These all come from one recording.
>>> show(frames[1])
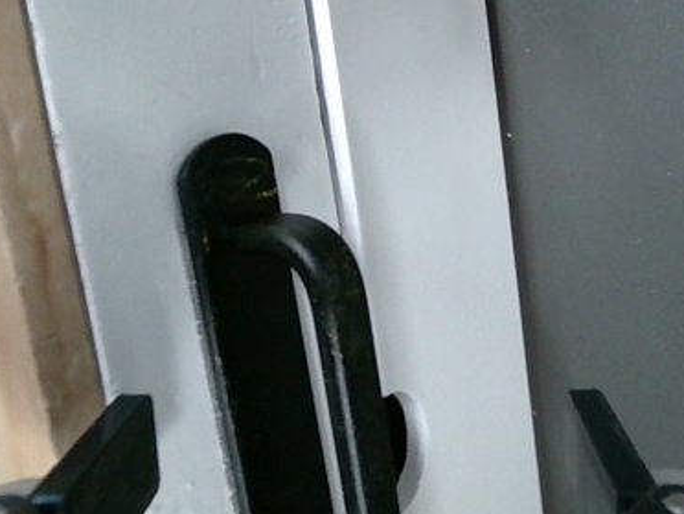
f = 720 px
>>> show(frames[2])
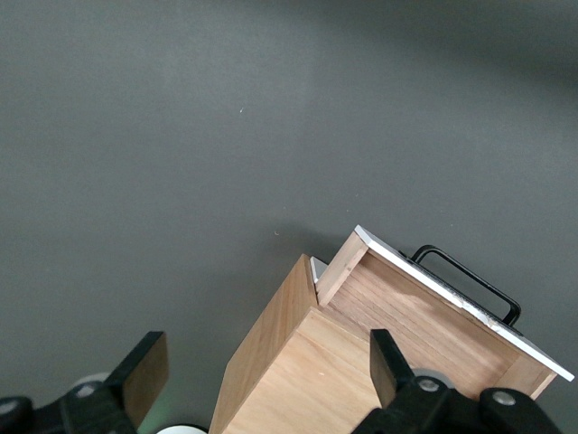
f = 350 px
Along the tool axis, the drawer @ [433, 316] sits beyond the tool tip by 31.4 centimeters.
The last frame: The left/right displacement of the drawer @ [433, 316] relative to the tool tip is 20.6 centimeters to the right.
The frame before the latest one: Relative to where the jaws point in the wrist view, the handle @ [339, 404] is 1.1 centimeters up.
